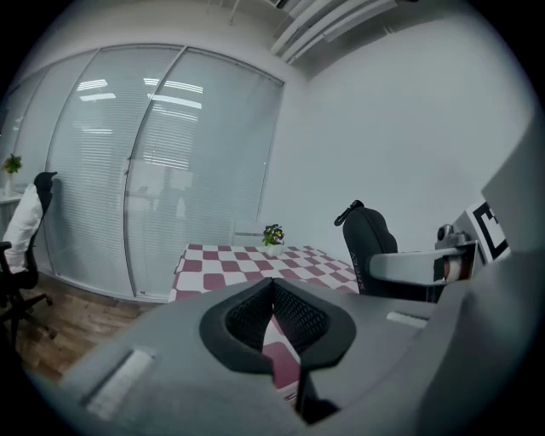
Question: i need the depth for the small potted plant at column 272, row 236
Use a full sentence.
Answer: In camera coordinates, the small potted plant at column 272, row 236 has a depth of 0.582 metres.

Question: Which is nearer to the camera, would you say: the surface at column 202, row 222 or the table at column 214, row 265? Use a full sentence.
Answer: Of the two, the surface at column 202, row 222 and the table at column 214, row 265, the one nearest the camera is the table at column 214, row 265.

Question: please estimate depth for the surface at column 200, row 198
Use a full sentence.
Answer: From the lens, the surface at column 200, row 198 is about 0.887 metres away.

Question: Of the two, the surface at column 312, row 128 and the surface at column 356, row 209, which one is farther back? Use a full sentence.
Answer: Of the surface at column 312, row 128 and the surface at column 356, row 209, the more remote from the camera is the surface at column 312, row 128.

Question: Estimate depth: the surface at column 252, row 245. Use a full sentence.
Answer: The depth of the surface at column 252, row 245 is 1.081 metres.

